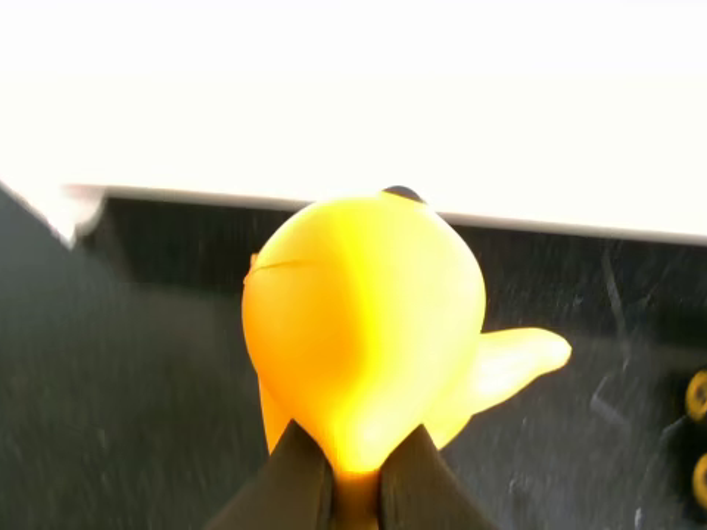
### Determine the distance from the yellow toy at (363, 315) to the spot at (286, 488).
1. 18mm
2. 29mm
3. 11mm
2. 29mm

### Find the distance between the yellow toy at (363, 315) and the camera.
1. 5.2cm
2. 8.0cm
2. 8.0cm

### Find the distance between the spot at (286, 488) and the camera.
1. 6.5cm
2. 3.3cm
1. 6.5cm

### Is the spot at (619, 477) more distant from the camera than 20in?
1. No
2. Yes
1. No

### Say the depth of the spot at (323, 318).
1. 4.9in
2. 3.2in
2. 3.2in

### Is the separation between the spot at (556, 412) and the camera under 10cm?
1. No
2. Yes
1. No

